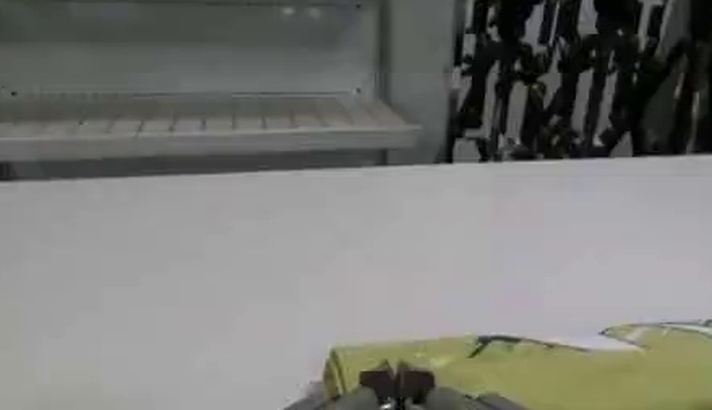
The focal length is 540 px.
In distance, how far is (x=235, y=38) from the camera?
1.273 m

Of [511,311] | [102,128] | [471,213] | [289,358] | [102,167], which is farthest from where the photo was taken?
[102,167]

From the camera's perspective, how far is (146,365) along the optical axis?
27.1cm

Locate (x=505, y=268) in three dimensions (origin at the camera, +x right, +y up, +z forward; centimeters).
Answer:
(10.8, -4.6, 38.3)

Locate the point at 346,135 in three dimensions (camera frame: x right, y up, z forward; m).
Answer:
(-0.018, 0.129, 1.021)

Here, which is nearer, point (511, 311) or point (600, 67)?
point (511, 311)

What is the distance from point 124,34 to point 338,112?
1.680 feet

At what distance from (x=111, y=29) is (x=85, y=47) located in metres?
0.070

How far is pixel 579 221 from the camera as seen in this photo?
47.1cm

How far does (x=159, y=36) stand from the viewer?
123.9 centimetres

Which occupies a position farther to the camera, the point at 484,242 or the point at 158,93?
the point at 158,93

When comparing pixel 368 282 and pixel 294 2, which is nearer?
pixel 368 282

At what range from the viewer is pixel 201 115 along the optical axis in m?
1.113

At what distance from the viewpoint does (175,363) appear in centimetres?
27.2

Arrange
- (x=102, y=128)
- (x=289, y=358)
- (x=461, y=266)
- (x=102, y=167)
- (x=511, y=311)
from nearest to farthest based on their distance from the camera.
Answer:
(x=289, y=358) < (x=511, y=311) < (x=461, y=266) < (x=102, y=128) < (x=102, y=167)

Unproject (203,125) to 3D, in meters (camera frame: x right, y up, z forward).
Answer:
(-0.290, 0.149, 1.036)

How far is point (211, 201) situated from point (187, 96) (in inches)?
33.05

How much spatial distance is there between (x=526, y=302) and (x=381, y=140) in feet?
2.359

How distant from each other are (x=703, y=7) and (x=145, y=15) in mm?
1310

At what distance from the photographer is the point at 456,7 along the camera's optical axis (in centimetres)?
90.7

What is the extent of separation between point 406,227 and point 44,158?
76.8 centimetres

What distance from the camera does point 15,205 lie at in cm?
47.5

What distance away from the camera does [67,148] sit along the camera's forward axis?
93.6 centimetres
